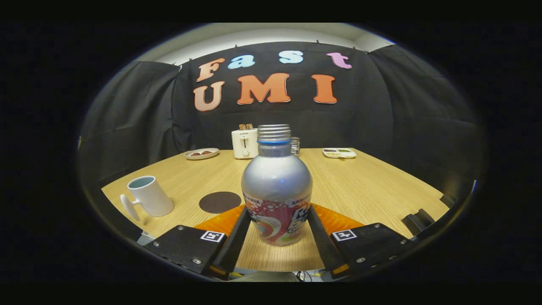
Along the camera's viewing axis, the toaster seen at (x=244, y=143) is 66.0 cm out.
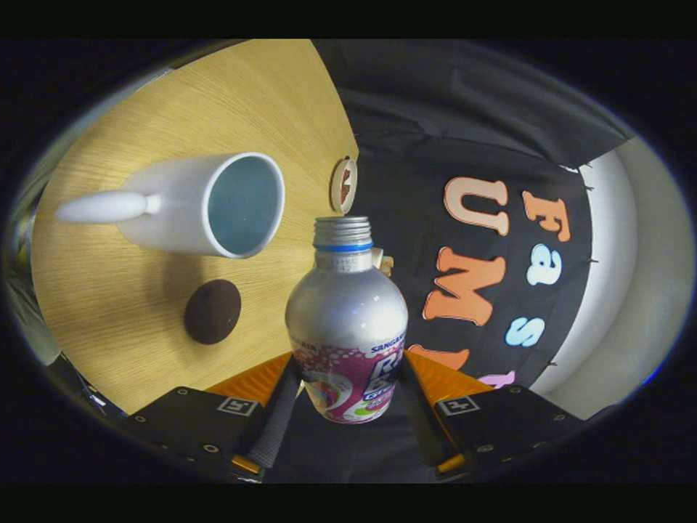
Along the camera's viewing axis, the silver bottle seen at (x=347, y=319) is 10.0 cm out.
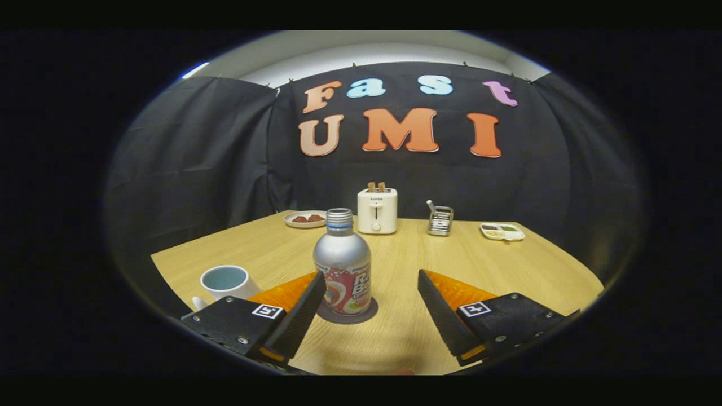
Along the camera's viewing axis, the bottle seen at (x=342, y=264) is 19.1 cm out.
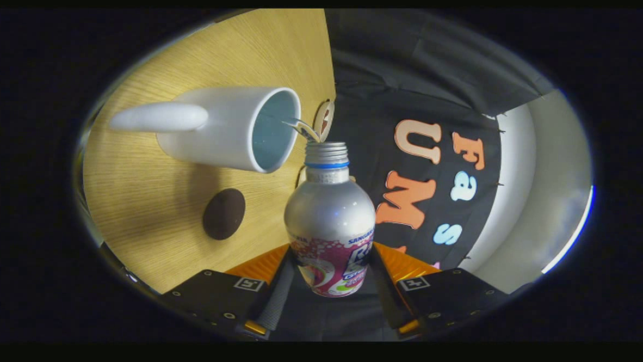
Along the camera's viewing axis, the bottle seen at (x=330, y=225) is 10.2 cm out.
